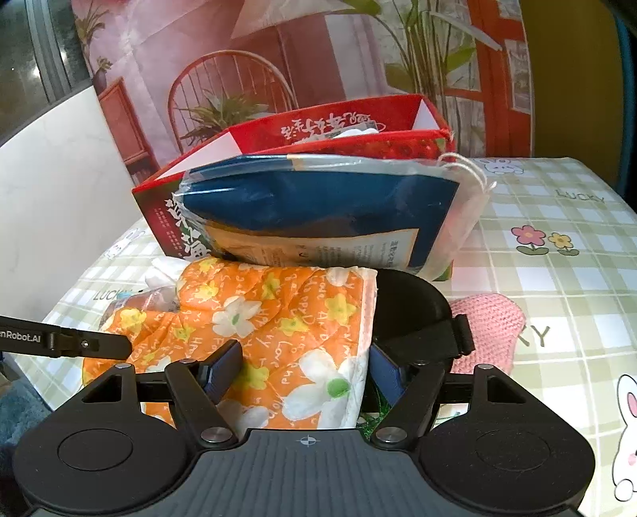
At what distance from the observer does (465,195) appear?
138 millimetres

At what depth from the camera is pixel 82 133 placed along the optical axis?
0.84m

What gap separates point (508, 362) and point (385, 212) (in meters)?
0.13

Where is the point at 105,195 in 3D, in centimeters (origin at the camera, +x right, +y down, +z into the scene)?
(-83.7, -34.6, 101.1)

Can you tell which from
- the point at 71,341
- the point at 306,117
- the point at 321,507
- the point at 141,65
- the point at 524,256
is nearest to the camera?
the point at 321,507

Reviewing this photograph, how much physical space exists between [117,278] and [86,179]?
0.88 m

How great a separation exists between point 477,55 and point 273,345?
0.60 meters

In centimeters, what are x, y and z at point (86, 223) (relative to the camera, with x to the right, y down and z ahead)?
(-91.7, -23.1, 99.0)

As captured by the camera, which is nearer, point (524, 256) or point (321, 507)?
point (321, 507)

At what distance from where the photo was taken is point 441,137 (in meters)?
0.16

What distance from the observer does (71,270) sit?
3.252 feet

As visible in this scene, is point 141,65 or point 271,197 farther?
point 141,65

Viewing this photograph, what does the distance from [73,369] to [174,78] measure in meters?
0.76

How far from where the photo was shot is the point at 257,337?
160 millimetres

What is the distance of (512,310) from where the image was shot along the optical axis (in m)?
0.18

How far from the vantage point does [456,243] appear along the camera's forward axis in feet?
0.57

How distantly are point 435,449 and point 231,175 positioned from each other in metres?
0.15

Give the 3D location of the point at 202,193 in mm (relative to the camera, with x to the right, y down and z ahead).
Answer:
(-58, -49, 159)

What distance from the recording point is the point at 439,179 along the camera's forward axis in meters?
0.13

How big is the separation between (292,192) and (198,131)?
0.75 meters

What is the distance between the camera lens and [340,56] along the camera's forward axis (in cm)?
47.8

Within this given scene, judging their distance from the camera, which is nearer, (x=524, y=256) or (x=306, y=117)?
(x=524, y=256)

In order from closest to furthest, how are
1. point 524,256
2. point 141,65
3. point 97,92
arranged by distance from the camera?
point 524,256
point 141,65
point 97,92
